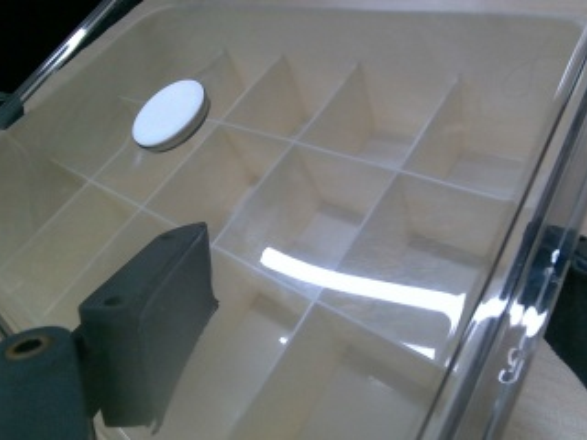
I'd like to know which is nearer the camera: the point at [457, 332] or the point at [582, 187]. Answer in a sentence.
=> The closer one is the point at [582, 187].
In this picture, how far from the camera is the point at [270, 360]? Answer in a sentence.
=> I'd estimate 187 millimeters.
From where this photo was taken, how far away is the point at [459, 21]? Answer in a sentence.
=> I'd say 163 millimeters.
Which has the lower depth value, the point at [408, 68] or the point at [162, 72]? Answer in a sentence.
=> The point at [408, 68] is the nearer one.
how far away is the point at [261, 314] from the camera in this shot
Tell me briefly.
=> 200 millimeters from the camera.
